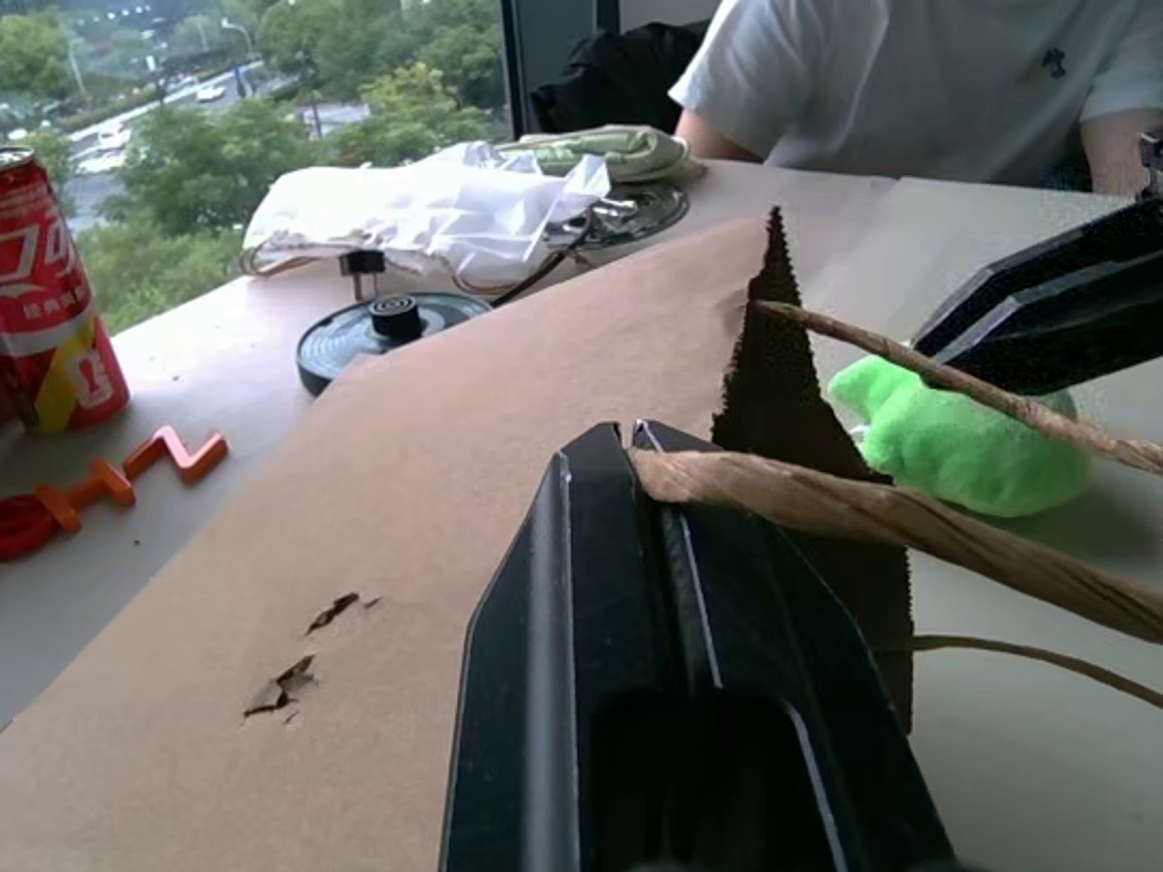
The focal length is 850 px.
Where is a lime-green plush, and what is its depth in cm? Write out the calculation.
Location: (948, 447)
Edges: (833, 395), (1066, 501)
Span in pixels = √((1066 − 833)² + (501 − 395)²) = 256 px
Real span ≈ 9.7 cm
Distance = focal length × real span ÷ span in pixels = 850 × 9.7 ÷ 256 = 32.2 cm
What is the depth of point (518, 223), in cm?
57.0
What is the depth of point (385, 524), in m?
0.147
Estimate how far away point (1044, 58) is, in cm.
84.2
